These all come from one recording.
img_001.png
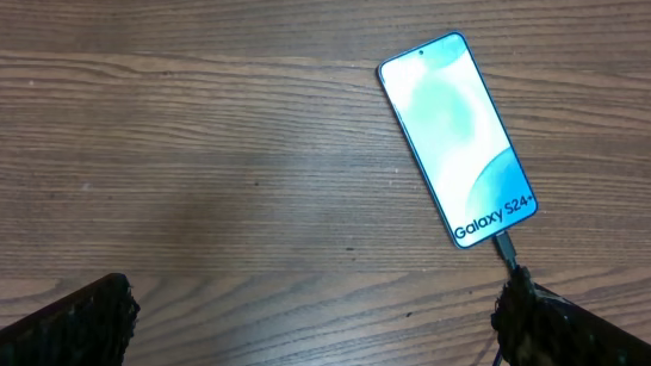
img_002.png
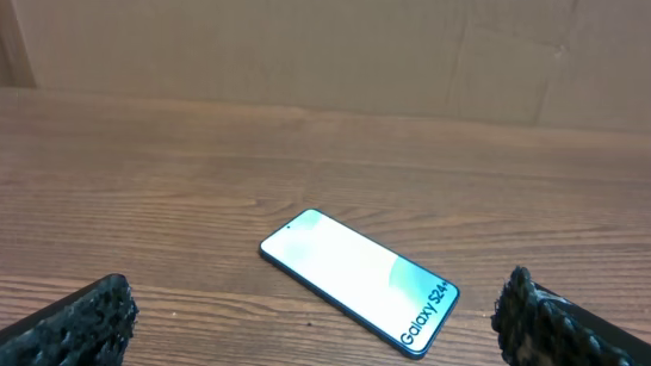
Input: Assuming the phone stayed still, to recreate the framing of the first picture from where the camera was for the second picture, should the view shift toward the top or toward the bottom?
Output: Toward the bottom.
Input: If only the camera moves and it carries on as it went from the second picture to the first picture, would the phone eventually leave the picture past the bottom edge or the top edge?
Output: The top edge.
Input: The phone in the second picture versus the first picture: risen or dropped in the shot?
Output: Dropped.
